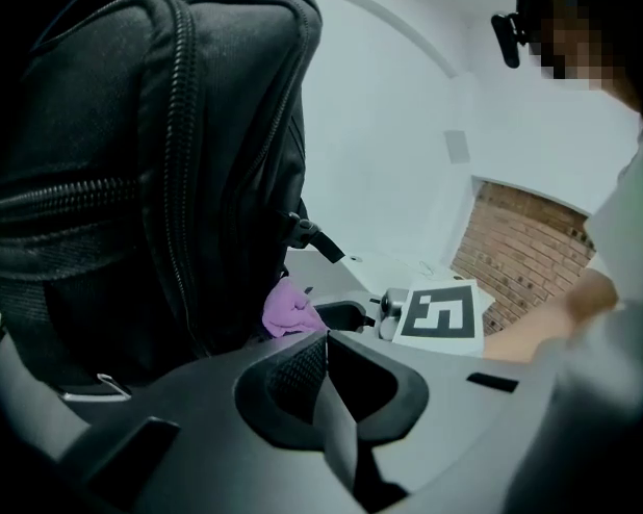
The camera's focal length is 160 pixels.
- Which is nearer to us in this shot, the point at (x=382, y=166) or the point at (x=419, y=320)?
= point at (x=419, y=320)
- Which is nearer to us in this shot, the point at (x=447, y=323) or the point at (x=383, y=309)?
= point at (x=447, y=323)
- Which is nearer to us in this shot, the point at (x=378, y=311) or the point at (x=331, y=148)?
= point at (x=378, y=311)
- camera to the point at (x=402, y=136) distance pls
(in cm) Leave out the unit.
= 62.3
